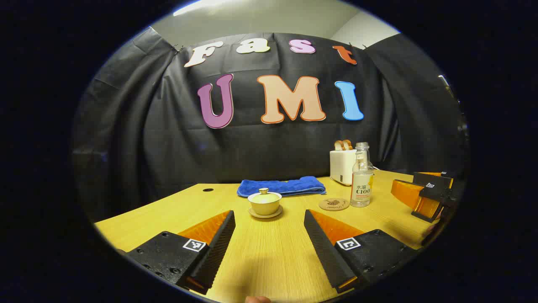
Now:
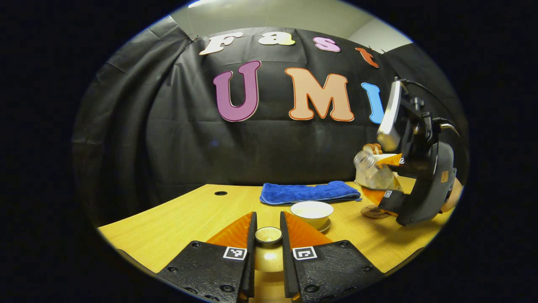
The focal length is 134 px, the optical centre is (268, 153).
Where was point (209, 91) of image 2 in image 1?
[195, 101]
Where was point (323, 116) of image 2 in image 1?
[293, 118]
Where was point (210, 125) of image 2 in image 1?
[197, 132]
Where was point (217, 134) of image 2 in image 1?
[203, 139]
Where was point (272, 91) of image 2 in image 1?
[247, 99]
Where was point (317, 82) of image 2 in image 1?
[287, 87]
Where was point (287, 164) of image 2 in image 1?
[264, 163]
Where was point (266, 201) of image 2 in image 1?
[241, 194]
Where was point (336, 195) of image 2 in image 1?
[300, 188]
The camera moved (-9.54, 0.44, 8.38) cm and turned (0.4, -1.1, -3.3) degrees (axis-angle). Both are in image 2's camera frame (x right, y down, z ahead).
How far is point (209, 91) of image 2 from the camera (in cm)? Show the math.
In image 1: (195, 101)
Lens distortion: too large to triangulate
Estimated depth ~ 58.7 cm
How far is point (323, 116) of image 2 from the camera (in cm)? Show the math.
In image 1: (293, 118)
Lens distortion: too large to triangulate
Estimated depth ~ 53.9 cm
